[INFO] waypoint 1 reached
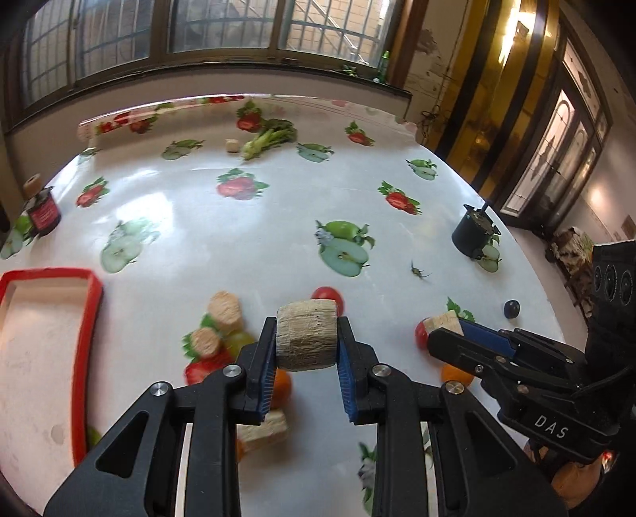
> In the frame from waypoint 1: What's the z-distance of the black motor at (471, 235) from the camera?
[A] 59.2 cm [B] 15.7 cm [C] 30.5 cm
[C] 30.5 cm
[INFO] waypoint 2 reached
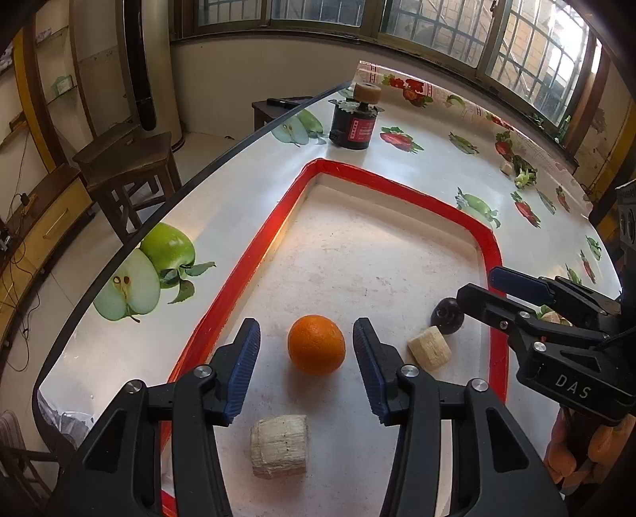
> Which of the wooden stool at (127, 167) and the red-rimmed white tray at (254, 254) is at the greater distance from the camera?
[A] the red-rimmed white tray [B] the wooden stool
[B] the wooden stool
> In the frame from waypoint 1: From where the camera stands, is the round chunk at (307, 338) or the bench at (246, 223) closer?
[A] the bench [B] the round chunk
[B] the round chunk
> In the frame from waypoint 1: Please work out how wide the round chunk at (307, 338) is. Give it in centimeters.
2.7 cm.
